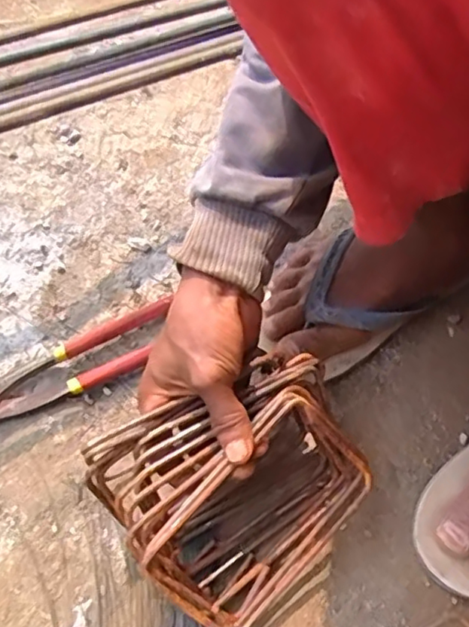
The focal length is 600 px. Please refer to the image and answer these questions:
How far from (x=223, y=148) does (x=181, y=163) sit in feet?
0.756

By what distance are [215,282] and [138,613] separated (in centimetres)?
23.6

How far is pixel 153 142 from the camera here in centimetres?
63.3

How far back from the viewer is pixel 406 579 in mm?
426

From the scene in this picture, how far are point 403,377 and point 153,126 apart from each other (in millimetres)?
375

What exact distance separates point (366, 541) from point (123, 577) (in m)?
0.179

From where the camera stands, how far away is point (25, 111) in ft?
1.316

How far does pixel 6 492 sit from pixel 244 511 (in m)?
0.182

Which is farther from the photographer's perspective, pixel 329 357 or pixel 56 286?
pixel 56 286

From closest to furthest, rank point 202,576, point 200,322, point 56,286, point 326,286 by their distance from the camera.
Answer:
point 200,322 < point 202,576 < point 326,286 < point 56,286

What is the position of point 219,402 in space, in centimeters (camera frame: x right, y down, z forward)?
(-0.9, 5.5, 37.7)

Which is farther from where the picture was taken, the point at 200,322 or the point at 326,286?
the point at 326,286

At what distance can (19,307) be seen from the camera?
546mm

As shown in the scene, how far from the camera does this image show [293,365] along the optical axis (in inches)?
16.90

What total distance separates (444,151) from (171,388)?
220mm

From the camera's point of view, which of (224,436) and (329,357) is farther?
(329,357)

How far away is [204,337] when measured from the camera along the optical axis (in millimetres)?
376

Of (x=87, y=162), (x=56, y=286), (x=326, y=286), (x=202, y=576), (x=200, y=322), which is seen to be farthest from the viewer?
(x=87, y=162)

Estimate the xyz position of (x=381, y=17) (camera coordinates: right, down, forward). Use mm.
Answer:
(49, -99, 193)

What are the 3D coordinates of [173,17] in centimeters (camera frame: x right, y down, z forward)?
(-4.9, -23.8, 47.8)

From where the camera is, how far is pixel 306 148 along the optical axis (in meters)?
0.404

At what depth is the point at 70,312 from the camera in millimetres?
552

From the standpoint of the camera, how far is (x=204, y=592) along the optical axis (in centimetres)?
41.7
